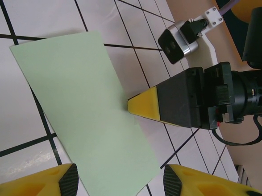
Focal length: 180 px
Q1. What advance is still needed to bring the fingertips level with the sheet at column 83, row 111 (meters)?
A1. roughly 0.105 m

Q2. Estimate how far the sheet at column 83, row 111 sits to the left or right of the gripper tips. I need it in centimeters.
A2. left: 4.1 cm

